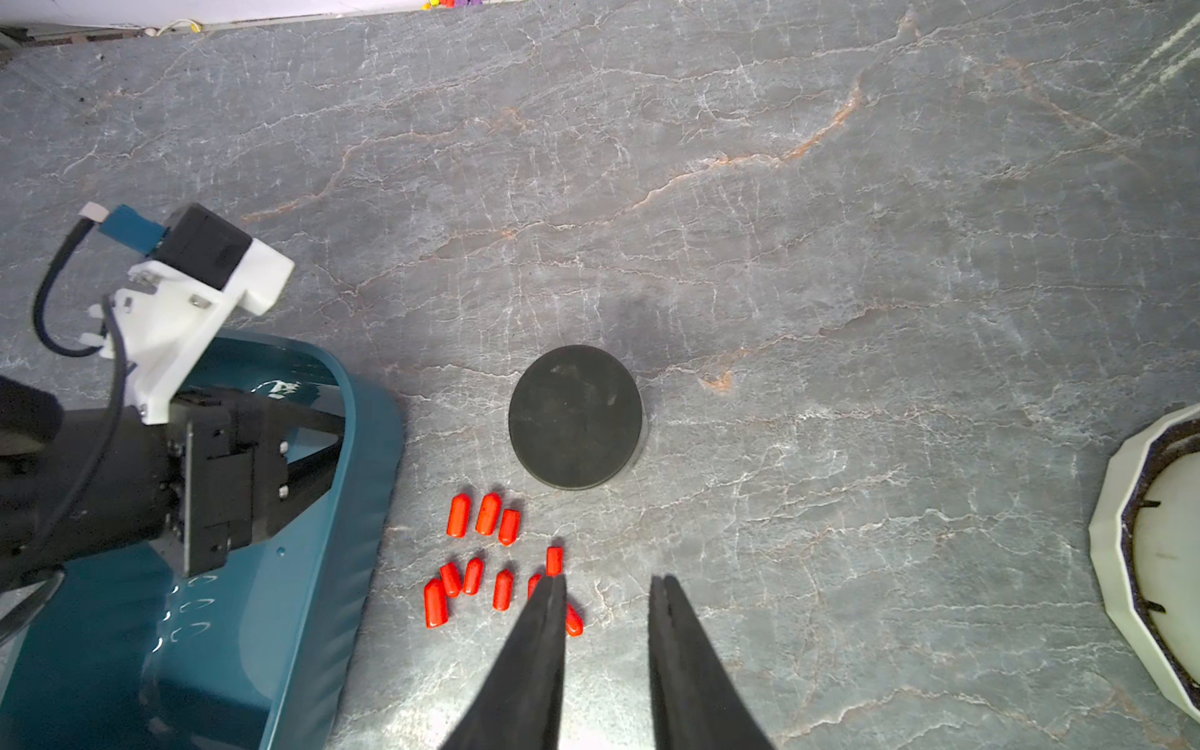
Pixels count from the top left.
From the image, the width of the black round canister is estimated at seven centimetres.
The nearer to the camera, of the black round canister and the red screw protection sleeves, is the black round canister.
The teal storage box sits twenty-six centimetres from the camera.
